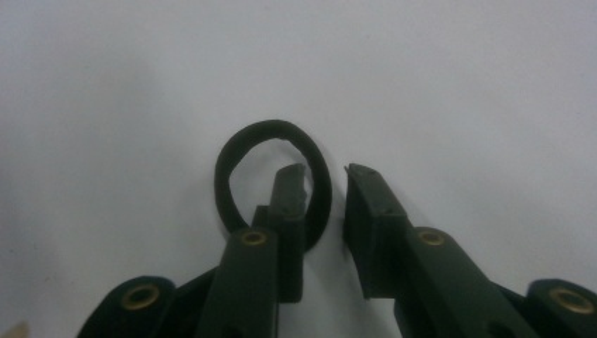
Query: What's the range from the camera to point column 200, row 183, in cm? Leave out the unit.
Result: 12.0
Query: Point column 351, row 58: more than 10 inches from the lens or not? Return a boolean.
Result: false
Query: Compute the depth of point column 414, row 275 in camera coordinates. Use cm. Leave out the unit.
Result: 6.0
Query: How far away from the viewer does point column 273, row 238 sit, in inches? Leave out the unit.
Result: 2.7
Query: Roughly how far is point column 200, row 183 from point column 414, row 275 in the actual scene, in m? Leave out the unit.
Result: 0.087
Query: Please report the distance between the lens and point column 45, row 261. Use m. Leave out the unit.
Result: 0.108
